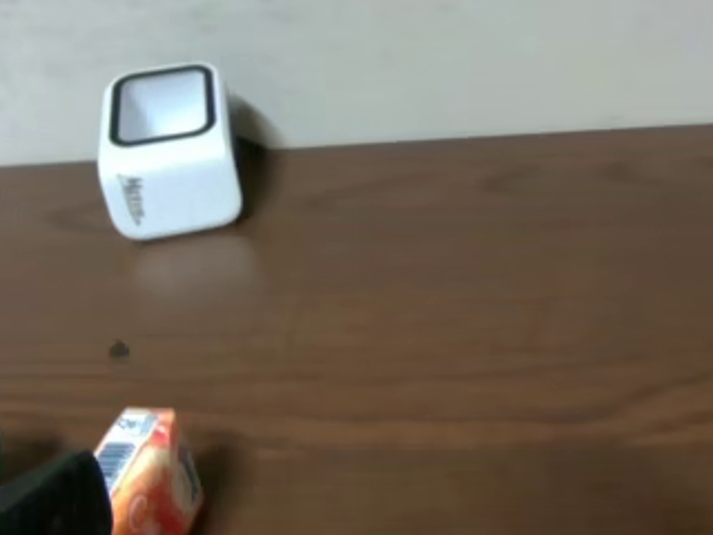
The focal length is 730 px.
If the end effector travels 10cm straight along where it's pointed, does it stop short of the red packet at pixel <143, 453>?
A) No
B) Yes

B

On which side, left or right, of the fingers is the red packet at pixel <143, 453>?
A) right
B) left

B

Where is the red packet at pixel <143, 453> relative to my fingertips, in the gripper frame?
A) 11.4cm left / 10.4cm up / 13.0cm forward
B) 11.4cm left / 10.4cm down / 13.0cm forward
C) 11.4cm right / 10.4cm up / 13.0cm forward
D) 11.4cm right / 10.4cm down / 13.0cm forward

B

